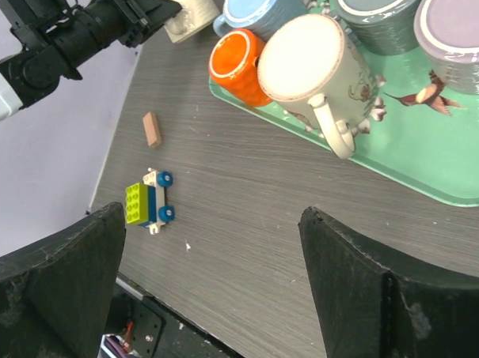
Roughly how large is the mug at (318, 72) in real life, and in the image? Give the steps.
Real size: about 14.4 cm
Opposite edges: (275, 35), (367, 115)
Size in the image = sqrt((367 - 275)^2 + (115 - 35)^2) = 122 px
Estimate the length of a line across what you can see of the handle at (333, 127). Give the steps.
Real size: about 7.6 cm
Opposite edges: (313, 96), (351, 156)
Size in the image = sqrt((351 - 313)^2 + (156 - 96)^2) = 71 px
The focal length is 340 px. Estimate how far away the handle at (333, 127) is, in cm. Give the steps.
Depth = focal length * real size / size in the image = 340 * 7.6 / 71 = 36.4 cm
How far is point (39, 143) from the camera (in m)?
0.741
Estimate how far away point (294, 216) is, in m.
0.446
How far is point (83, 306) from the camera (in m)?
0.104
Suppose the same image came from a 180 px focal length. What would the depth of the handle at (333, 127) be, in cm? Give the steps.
Depth = focal length * real size / size in the image = 180 * 7.6 / 71 = 19.3 cm
